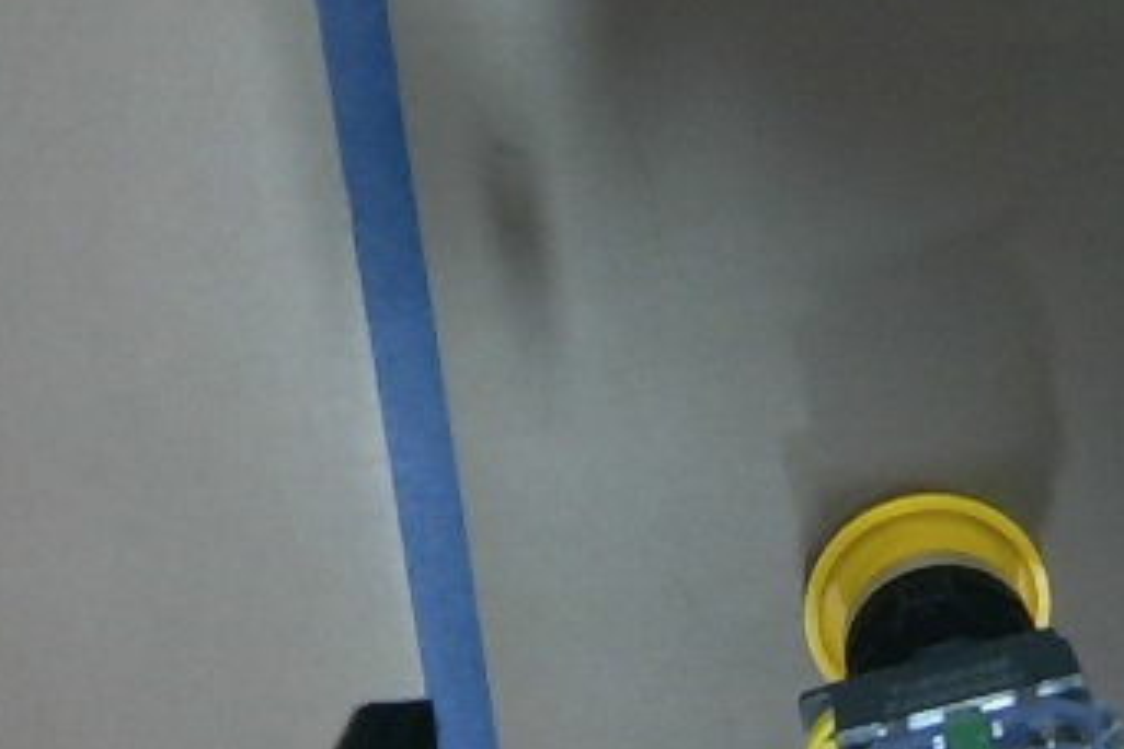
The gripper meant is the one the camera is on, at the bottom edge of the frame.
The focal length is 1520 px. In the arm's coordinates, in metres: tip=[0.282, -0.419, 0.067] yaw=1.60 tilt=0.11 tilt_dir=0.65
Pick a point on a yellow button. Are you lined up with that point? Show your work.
Yellow button: at (961, 734)
Where the gripper would land: (825, 446)
Gap right in the picture ≈ 0.011 m
Gap up in the picture ≈ -0.013 m
Picture right, in the arm's axes = (cos(yaw), sin(yaw)) = (cos(1.60), sin(1.60)) = (-0.029, 1.000)
Picture up, in the arm's axes = (-sin(yaw), cos(yaw)) = (-1.000, -0.029)
Move = gap right * picture right + gap up * picture up = 0.011 * (-0.029, 1.000) + (-0.013) * (-1.000, -0.029) = (0.013, 0.011) m
Goal = tip + move = (0.282, -0.419) + (0.013, 0.011) = (0.295, -0.408) m
Length of the move = sqrt(0.013^2 + 0.011^2) = 0.017 m
Lined up (within 0.02 m)? 0.017 < 0.02, so yes
